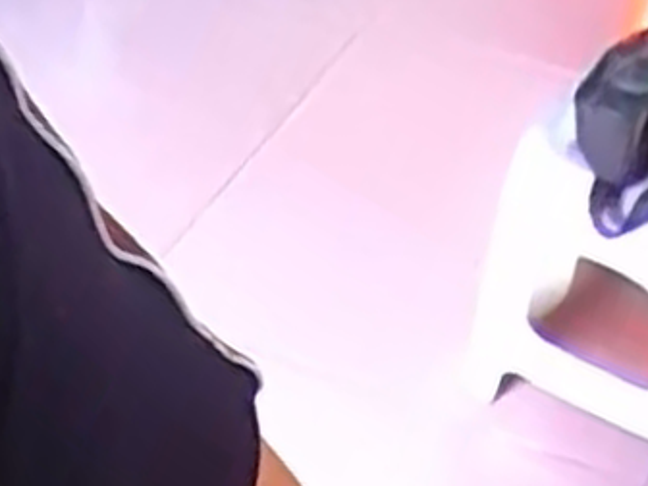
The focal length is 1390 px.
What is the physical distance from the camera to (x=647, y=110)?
1152mm

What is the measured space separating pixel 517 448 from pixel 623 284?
10.62 inches

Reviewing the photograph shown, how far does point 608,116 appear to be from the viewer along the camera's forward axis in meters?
1.19

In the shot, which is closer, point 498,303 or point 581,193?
point 581,193

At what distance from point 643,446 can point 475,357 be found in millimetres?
200

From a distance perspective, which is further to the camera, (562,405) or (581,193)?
(562,405)

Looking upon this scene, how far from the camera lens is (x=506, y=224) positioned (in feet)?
4.37

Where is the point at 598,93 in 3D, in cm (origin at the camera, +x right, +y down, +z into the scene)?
(23.5, -12.8, 117.9)

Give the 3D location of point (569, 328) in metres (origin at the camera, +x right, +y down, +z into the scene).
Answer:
(0.236, 0.083, 1.323)

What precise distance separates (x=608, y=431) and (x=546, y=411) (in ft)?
0.24

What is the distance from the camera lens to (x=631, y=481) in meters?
1.34

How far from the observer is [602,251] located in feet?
4.04

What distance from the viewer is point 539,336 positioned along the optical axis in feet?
4.44

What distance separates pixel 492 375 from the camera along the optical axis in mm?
1415

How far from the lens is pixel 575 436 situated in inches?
53.83

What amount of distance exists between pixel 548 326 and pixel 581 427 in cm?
10.8

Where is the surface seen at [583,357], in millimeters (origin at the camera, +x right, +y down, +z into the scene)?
(249, 110, 1319)

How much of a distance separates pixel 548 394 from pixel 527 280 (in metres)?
0.12

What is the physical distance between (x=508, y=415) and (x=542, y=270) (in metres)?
0.18

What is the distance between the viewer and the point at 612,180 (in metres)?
1.19
